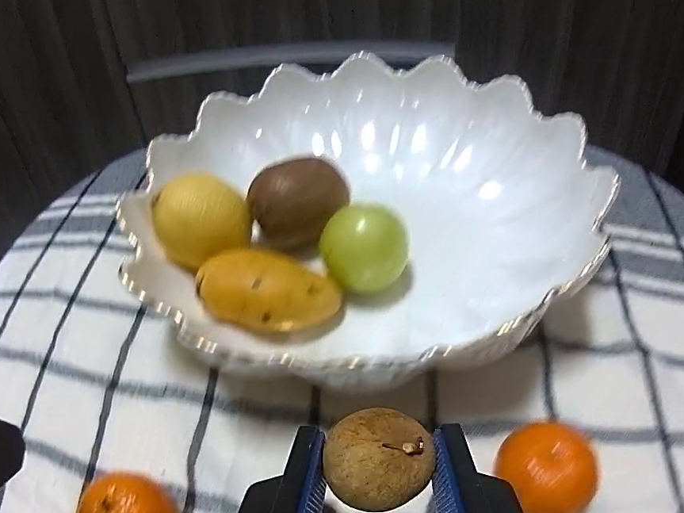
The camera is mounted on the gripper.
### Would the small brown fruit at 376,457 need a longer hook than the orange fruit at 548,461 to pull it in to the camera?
No

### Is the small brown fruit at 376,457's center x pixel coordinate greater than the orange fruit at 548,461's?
No

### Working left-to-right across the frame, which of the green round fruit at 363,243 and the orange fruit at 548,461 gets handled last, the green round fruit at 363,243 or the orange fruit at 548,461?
The orange fruit

